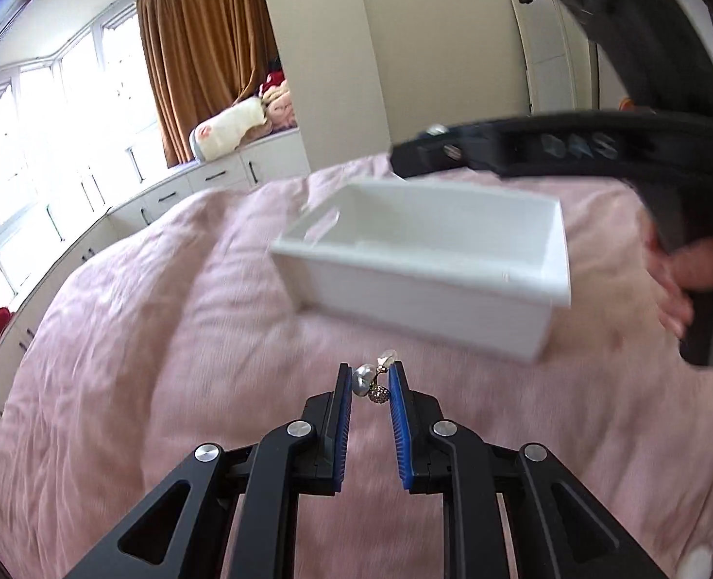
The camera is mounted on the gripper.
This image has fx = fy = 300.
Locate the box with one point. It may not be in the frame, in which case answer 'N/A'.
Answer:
column 425, row 274
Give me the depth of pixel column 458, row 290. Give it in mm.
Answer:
233 mm
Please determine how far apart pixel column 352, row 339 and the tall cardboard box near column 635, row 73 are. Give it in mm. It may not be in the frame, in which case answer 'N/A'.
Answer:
N/A
